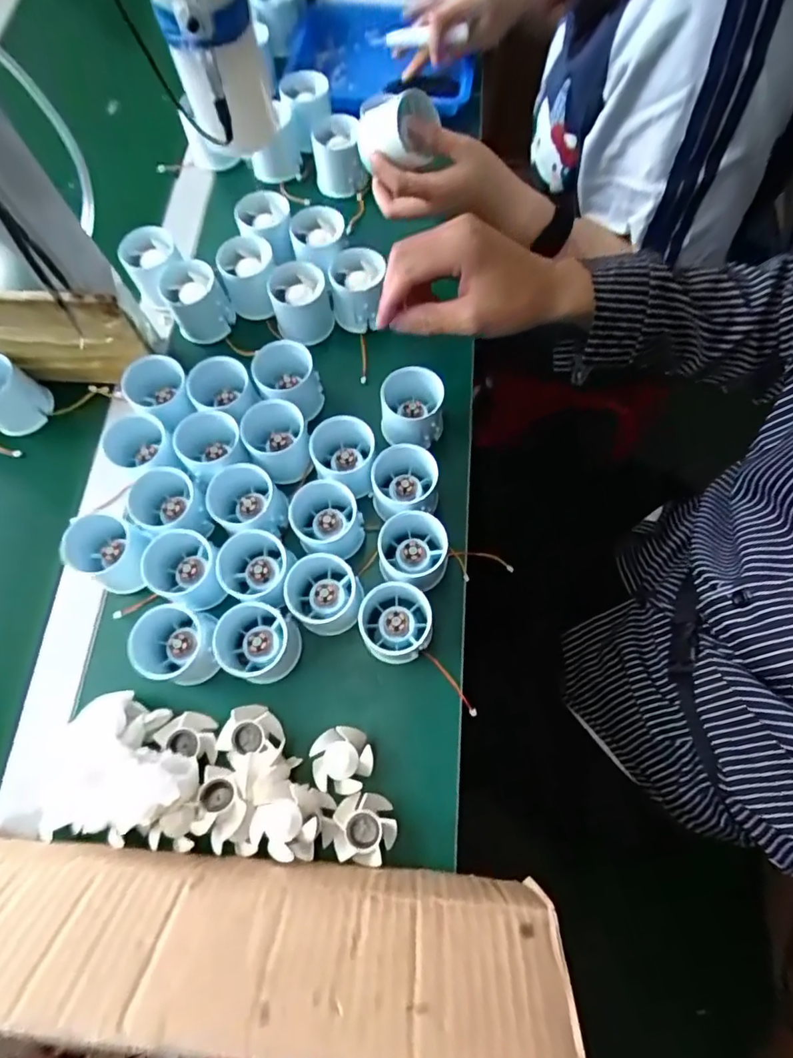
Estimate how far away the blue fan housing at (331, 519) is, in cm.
40.9
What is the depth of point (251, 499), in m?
0.390
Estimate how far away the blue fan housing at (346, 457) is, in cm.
42.8
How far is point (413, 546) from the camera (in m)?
0.381
